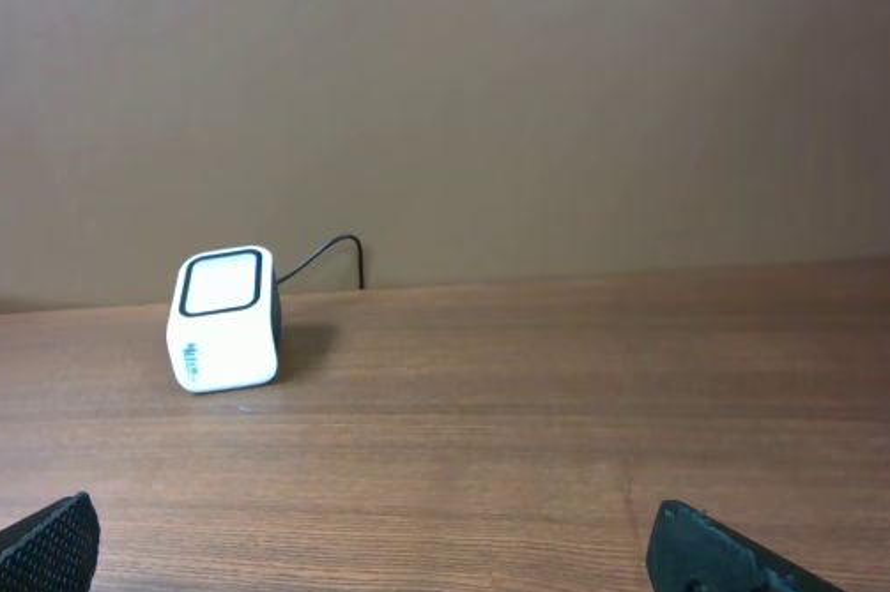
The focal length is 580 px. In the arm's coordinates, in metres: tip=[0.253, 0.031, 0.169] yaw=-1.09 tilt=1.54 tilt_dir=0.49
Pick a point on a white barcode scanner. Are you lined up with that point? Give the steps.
White barcode scanner: at (223, 326)
Spot straight below the gripper: below the picture
Gap right in the picture ≈ -0.144 m
Gap up in the picture ≈ 0.350 m
Picture right, in the arm's axes = (cos(yaw), sin(yaw)) = (cos(-1.09), sin(-1.09)) = (0.462, -0.887)
Picture up, in the arm's axes = (-sin(yaw), cos(yaw)) = (0.887, 0.462)
Move = gap right × picture right + gap up × picture up = -0.144 × (0.462, -0.887) + 0.350 × (0.887, 0.462) = (0.244, 0.289) m
Target = tip + move = (0.253, 0.031) + (0.244, 0.289) = (0.497, 0.320) m
Length of the move = √(0.244² + 0.289²) = 0.378 m
Lined up (within 0.02 m)? 0.378 ≥ 0.02, so no
